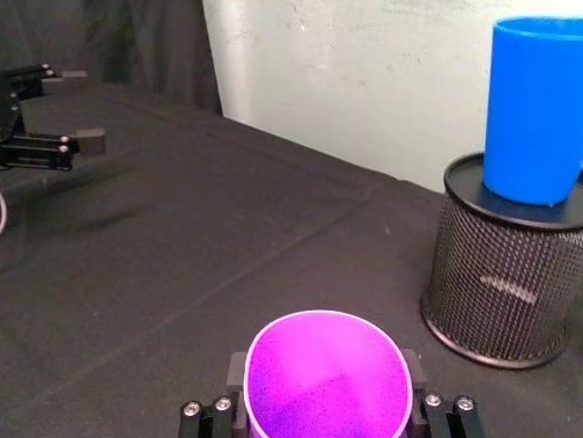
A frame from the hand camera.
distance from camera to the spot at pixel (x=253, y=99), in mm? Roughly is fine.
1028 millimeters
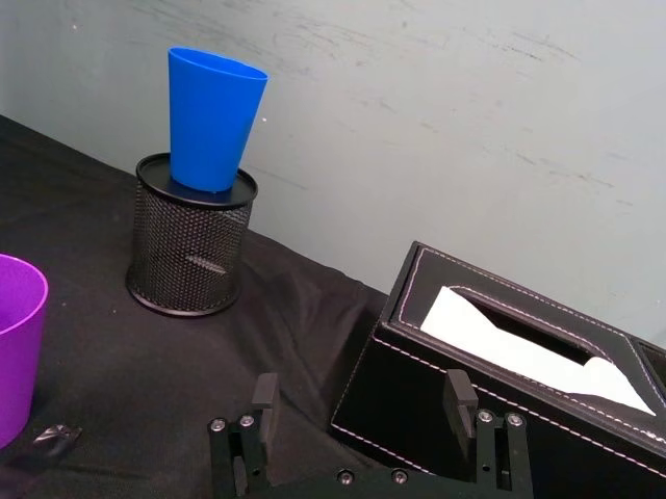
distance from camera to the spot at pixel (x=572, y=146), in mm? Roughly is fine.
584 millimeters
